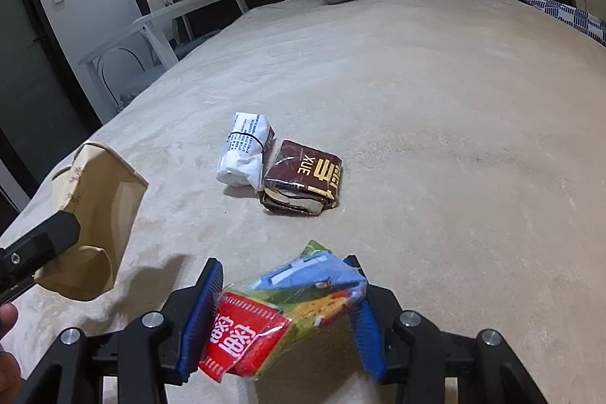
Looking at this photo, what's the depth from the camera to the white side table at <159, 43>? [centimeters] 99.8 centimeters.
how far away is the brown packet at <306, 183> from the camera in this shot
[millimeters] 214 millimeters.
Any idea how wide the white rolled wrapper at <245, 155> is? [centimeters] 3.7 centimeters.
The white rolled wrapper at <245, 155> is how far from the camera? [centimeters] 24.9 centimeters.
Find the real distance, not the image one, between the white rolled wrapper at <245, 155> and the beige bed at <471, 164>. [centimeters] 19.4 centimeters.
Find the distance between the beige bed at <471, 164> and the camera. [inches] 7.8 inches.
